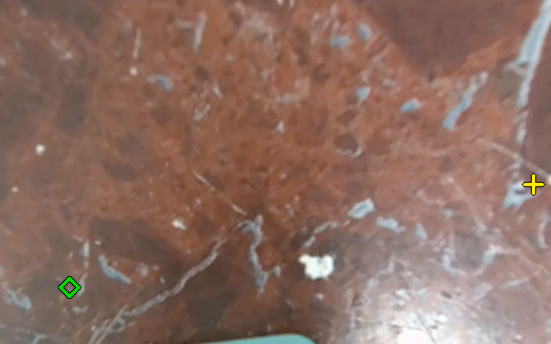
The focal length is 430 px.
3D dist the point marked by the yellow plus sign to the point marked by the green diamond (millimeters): 88
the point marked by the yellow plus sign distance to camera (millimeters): 83
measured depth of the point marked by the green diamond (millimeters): 80
